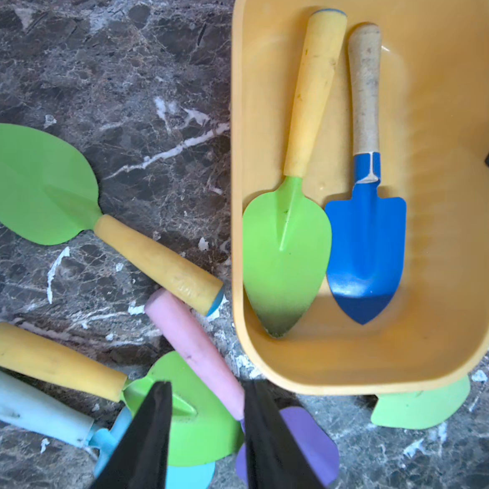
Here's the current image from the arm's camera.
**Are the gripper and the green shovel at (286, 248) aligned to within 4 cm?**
No.

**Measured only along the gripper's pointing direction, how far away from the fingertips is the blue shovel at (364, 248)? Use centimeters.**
About 12.8 cm.

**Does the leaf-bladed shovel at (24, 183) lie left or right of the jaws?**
Left.

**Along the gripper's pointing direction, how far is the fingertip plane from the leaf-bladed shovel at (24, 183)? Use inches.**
About 5.3 in.

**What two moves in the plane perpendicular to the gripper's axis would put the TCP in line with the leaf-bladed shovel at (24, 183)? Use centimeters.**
13.1 cm left, then 3.0 cm up.

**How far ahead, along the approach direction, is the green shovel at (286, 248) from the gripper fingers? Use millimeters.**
About 128 mm.

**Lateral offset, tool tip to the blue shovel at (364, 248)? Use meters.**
0.122 m right.

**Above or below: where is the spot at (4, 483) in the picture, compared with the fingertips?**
Below.

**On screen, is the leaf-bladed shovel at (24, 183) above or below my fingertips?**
Above.

